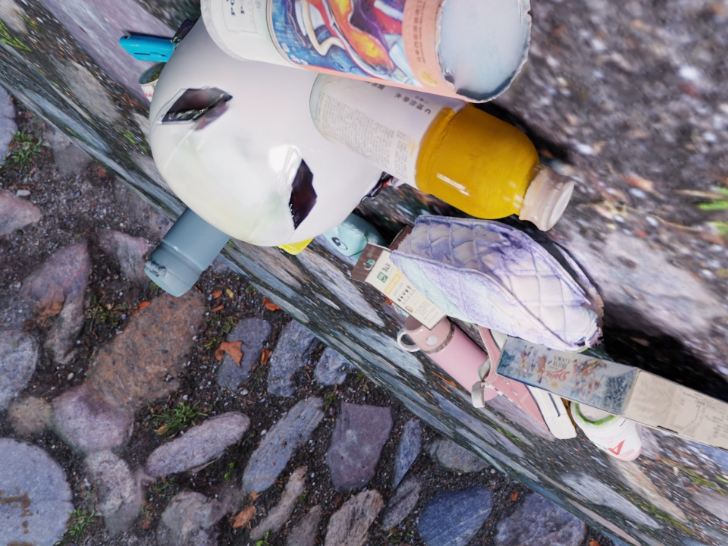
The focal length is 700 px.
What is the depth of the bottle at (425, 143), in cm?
47.2
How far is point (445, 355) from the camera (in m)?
1.08
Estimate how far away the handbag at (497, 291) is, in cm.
64.8
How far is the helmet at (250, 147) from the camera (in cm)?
64.2
